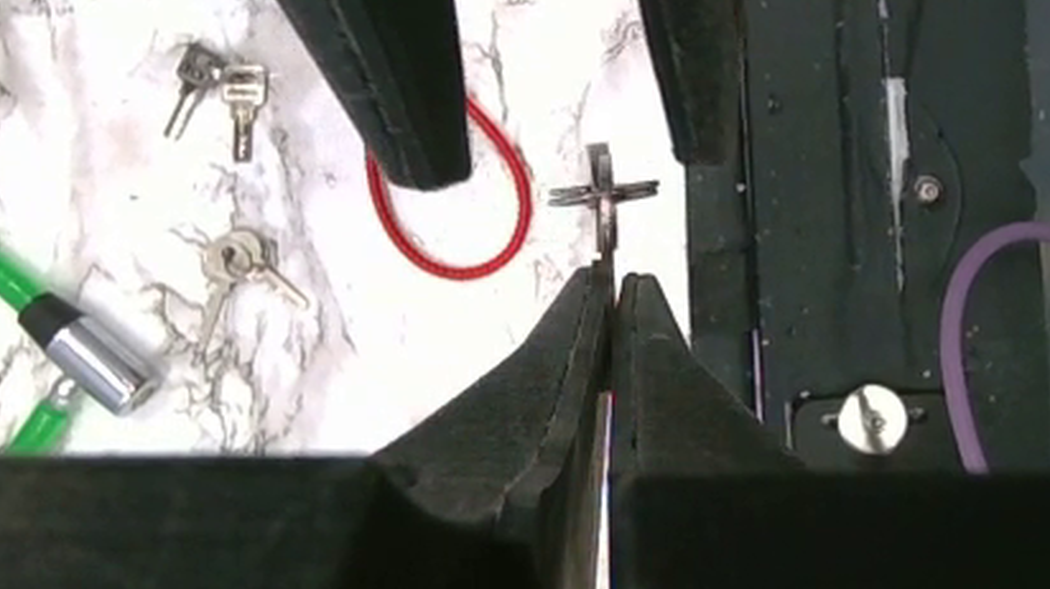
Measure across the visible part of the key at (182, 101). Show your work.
Physical size ≈ 4.0 cm
Endpoints: (165, 135), (208, 51)
Size in pixels = √((208 - 165)² + (135 - 51)²) = 94 px
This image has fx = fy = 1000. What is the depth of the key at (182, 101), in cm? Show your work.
Distance from the camera = focal length × physical size / size in pixels = 1000 × 4.0 / 94 = 42.6 cm
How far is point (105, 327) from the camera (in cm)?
41.5
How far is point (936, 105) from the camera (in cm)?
43.1
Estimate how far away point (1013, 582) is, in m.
0.031
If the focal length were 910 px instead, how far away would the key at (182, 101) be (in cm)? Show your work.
Distance from the camera = focal length × physical size / size in pixels = 910 × 4.0 / 94 = 38.7 cm
